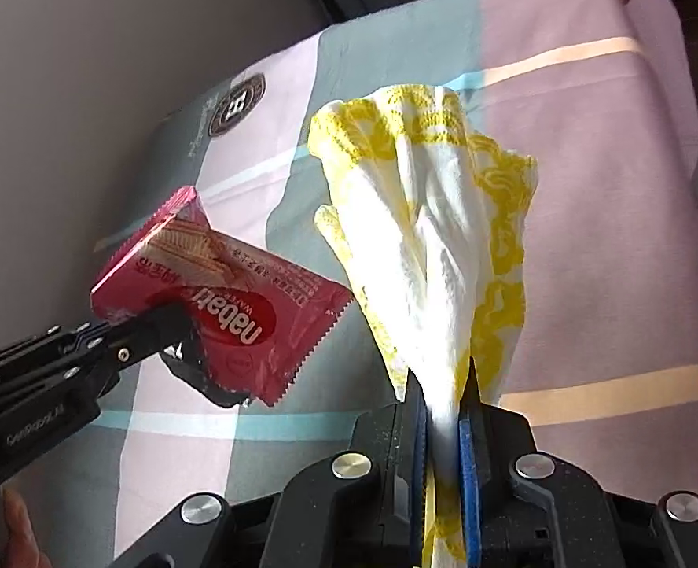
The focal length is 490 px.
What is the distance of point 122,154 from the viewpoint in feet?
2.17

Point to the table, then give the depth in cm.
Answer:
(589, 186), 21.2 cm

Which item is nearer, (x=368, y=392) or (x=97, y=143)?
(x=368, y=392)

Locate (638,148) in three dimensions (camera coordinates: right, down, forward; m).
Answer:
(0.144, -0.068, 0.205)

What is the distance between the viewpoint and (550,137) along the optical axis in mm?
237

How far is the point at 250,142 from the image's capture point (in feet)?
1.38

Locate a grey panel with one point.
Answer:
(16, 60)

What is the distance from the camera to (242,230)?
363mm

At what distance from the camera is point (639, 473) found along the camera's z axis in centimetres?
15.0

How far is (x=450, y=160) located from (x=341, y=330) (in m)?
0.16

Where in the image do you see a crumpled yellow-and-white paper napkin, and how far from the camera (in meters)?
[432,234], 0.112 meters

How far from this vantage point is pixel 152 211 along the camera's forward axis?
483 millimetres

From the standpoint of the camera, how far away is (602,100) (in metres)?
0.23

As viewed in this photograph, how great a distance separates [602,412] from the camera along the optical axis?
16.9 centimetres

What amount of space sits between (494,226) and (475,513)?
0.08 metres

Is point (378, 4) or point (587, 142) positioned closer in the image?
point (587, 142)

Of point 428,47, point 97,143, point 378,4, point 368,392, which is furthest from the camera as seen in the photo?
point 378,4

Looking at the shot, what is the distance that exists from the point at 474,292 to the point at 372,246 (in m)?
0.03

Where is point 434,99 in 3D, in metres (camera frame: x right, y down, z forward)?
(0.023, -0.053, 0.129)

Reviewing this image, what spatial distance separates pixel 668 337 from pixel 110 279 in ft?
0.78
